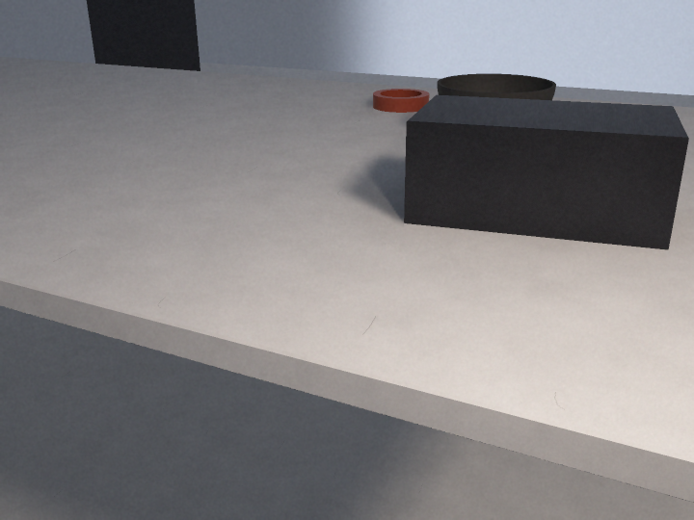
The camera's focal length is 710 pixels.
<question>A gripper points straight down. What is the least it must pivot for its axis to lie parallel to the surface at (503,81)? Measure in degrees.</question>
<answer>9</answer>
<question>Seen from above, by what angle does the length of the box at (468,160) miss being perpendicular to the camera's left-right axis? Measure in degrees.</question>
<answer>72</answer>
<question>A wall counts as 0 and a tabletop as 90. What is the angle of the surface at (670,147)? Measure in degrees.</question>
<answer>0</answer>
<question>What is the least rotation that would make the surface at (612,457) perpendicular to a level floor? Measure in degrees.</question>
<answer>0</answer>
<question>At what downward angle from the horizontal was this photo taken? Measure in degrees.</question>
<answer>23</answer>
